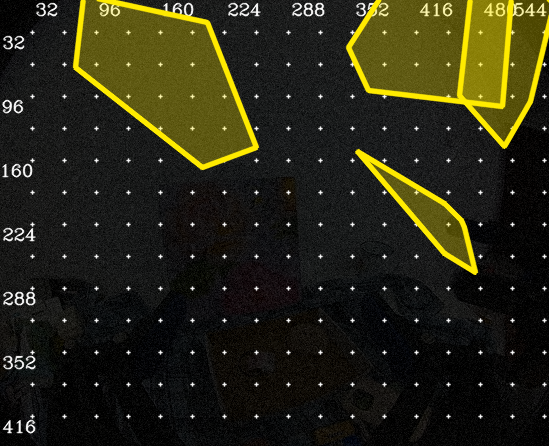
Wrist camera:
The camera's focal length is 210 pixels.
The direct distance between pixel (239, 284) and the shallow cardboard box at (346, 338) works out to 245mm.
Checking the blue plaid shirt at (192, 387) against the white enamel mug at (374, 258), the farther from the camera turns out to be the white enamel mug.
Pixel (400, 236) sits 745mm from the camera.
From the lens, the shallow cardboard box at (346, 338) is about 333mm away.
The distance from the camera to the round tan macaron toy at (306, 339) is 362mm.
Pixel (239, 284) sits 441mm from the camera.
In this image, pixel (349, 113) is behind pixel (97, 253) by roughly 132mm.
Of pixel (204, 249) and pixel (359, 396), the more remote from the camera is pixel (204, 249).
